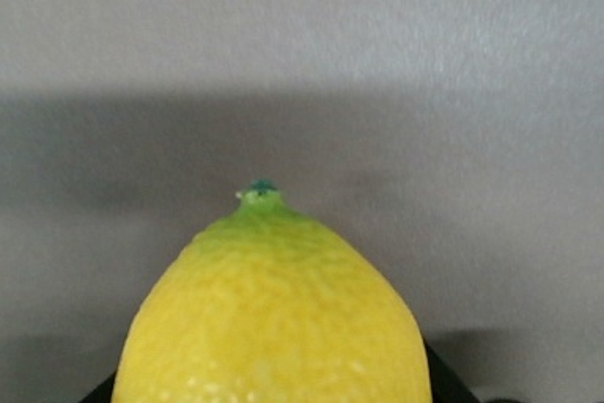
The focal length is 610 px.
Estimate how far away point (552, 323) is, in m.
0.154
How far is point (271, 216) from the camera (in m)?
0.133
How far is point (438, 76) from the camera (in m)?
0.151
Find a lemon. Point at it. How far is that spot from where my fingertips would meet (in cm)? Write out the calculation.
Where the fingertips would meet: at (292, 344), depth ≈ 16.4 cm
Lemon: at (274, 378), depth ≈ 10.0 cm
Forward = object depth - fingertip depth = 10.0 - 16.4 = -6.4 cm
Right of the fingertips ≈ 0.1 cm
Down from the fingertips ≈ -1.8 cm
Distance = √(forward² + right² + down²) = √((-6.4)² + 0.1² + (-1.8)²) = 6.6 cm
